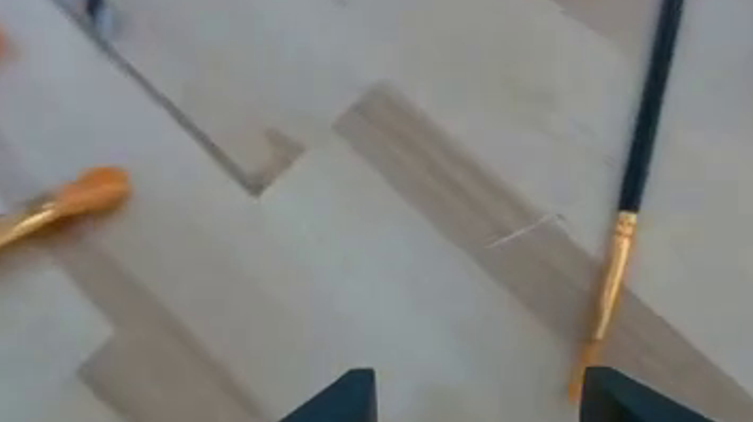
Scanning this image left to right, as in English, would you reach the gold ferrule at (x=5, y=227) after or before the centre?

before

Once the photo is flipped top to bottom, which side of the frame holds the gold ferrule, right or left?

left

